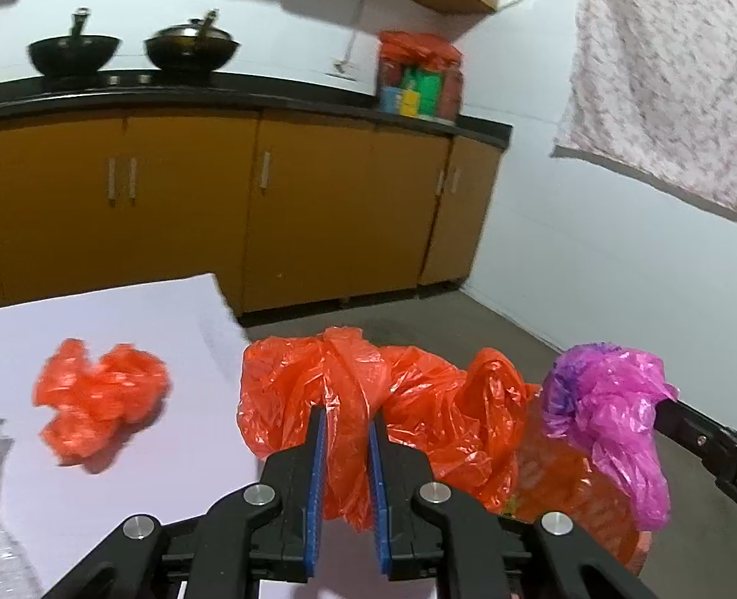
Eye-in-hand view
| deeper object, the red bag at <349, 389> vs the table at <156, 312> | The table. |
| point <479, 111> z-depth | 1.737 m. |
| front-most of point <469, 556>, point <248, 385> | Point <469, 556>. |
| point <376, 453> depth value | 0.091 m. |
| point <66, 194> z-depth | 0.753 m. |
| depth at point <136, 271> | 0.968 m. |
